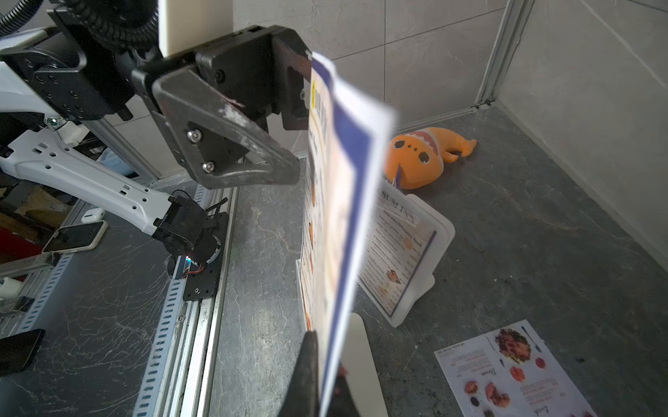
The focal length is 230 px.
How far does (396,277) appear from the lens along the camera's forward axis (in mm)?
313

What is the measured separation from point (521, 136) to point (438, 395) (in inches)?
20.72

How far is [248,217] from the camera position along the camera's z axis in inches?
22.45

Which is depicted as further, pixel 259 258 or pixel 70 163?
pixel 259 258

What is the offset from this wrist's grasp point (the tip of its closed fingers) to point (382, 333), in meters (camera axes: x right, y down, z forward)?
(0.095, 0.133, 0.274)

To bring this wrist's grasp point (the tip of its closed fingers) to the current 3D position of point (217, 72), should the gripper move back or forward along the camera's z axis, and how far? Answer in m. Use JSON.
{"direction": "forward", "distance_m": 0.043}

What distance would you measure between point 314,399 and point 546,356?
415mm

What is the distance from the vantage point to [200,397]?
37.7cm

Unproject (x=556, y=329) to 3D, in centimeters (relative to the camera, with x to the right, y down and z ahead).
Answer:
(32.7, 15.7, 32.5)

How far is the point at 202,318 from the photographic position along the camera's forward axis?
44.8cm

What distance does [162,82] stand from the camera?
0.118 metres

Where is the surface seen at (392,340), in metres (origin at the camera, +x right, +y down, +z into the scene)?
(0.110, 0.189, 0.361)

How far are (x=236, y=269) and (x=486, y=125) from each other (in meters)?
0.662

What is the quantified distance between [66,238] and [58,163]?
48.1 cm

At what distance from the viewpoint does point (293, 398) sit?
0.062m

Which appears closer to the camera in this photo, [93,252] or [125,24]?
[125,24]

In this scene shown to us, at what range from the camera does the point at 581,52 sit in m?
0.412

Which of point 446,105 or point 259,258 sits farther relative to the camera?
point 446,105

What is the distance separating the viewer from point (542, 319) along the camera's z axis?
0.334m

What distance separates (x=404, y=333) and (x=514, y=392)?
0.141m

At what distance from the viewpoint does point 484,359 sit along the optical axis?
32.4 cm

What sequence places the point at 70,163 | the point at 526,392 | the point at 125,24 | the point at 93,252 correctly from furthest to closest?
the point at 93,252 → the point at 70,163 → the point at 526,392 → the point at 125,24

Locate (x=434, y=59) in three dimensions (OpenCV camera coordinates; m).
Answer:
(0.281, -0.346, 0.580)

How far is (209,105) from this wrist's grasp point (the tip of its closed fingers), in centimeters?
11.7

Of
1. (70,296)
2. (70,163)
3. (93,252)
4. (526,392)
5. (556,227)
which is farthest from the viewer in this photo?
(93,252)

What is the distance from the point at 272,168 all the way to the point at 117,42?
0.129 metres

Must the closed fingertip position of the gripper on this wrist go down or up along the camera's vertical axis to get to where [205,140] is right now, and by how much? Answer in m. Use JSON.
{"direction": "up", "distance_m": 0.088}
